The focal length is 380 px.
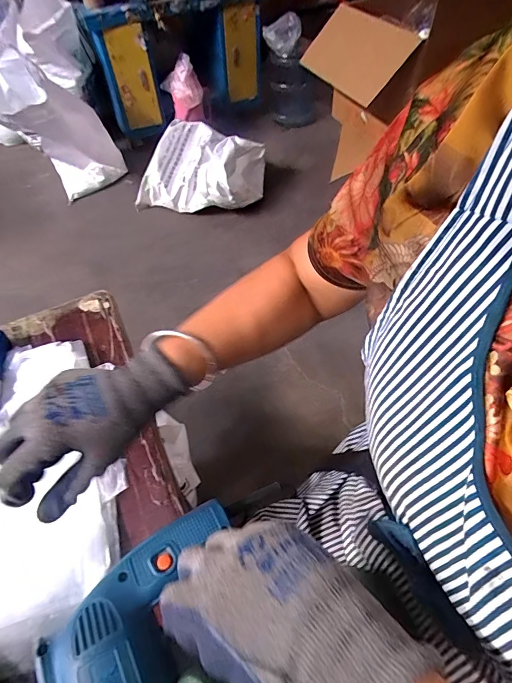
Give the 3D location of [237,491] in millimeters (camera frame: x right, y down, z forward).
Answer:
(-56, 450, 1146)

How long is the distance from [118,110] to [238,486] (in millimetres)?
1898

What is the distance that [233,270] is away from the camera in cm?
174.7

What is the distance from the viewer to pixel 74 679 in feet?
0.89

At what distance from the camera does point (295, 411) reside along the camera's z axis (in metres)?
1.22

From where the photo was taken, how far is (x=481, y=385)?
0.654ft

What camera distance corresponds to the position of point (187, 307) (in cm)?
163.7

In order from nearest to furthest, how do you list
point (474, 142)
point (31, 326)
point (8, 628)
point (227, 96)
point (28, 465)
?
point (474, 142), point (28, 465), point (8, 628), point (31, 326), point (227, 96)

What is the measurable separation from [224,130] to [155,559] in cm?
227.1

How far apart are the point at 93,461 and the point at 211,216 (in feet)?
5.42

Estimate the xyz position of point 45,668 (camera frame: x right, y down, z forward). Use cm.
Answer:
(-15.4, 23.9, 28.0)

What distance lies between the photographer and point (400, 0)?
136.2cm

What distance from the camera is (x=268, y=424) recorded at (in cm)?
121.2

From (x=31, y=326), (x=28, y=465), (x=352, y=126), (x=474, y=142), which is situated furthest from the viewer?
(x=352, y=126)

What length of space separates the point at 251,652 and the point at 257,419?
1.03 metres

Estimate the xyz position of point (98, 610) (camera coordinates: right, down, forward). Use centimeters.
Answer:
(-12.5, 21.4, 30.4)

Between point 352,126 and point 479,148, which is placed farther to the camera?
point 352,126

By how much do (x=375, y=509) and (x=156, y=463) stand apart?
0.23m

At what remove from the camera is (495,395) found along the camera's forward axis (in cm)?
19.2

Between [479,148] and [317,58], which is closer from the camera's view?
[479,148]

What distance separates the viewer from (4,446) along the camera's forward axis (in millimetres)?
296

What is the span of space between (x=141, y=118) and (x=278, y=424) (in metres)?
1.82

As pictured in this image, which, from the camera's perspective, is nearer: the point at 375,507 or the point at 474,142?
the point at 474,142
